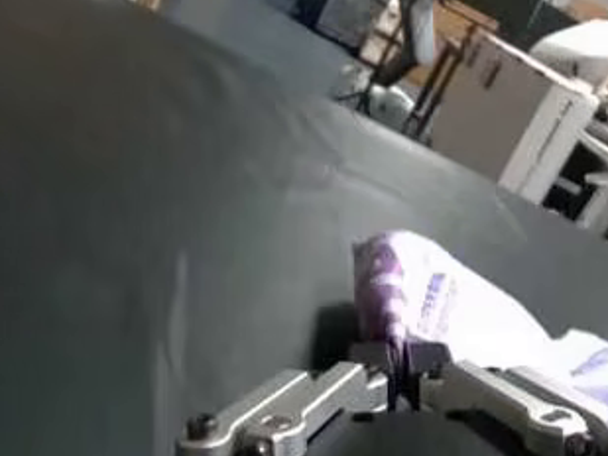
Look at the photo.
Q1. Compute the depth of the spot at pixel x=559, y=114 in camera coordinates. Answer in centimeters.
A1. ~125.6 cm

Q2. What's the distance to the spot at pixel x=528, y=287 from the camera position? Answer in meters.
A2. ~0.413 m

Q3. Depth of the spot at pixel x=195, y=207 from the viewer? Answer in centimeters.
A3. ~30.8 cm

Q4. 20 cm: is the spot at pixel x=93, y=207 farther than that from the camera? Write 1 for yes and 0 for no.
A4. 1

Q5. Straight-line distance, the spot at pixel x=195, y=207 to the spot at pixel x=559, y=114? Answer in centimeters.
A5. ~112.7 cm

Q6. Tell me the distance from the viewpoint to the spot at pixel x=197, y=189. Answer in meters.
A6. ~0.323 m

